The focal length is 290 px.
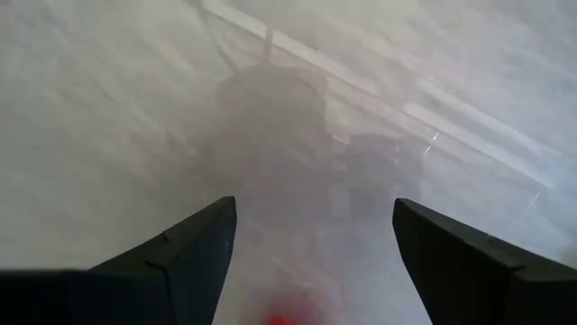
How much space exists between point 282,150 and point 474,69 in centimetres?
7.8

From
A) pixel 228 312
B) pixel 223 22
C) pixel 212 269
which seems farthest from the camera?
pixel 228 312

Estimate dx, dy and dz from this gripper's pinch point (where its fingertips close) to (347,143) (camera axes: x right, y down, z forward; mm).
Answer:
(13, -25, 4)

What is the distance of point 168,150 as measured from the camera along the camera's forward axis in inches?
4.49

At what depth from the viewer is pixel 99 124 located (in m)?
0.112

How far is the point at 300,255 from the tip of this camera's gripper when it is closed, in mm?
25

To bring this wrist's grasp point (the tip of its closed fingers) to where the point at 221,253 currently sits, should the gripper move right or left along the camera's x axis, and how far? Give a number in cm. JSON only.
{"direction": "left", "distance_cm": 3.1}

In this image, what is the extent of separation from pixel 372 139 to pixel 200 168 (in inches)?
2.69

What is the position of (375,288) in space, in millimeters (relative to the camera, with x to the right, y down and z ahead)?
(38, 55, 126)

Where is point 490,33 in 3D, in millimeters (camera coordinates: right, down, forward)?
(75, -47, 106)

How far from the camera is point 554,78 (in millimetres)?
109

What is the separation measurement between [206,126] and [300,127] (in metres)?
0.036

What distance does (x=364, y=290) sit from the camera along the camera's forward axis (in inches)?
4.95

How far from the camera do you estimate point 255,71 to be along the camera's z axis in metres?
0.108

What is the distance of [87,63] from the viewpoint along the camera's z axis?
0.108 m

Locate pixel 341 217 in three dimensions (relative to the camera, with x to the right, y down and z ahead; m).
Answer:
(0.022, 0.023, 0.119)

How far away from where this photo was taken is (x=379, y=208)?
0.389ft

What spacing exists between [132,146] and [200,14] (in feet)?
0.184

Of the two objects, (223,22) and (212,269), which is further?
(223,22)

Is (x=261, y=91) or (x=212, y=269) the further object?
(x=261, y=91)

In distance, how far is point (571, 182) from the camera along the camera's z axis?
0.383 feet

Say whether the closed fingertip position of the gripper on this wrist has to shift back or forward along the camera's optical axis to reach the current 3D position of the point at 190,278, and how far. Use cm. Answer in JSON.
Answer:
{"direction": "back", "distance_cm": 4.0}

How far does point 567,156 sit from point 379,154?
75mm

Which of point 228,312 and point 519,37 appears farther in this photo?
point 228,312

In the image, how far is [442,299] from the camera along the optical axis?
80mm

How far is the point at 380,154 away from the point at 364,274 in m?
0.052

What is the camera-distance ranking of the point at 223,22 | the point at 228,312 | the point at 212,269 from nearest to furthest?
the point at 212,269
the point at 223,22
the point at 228,312
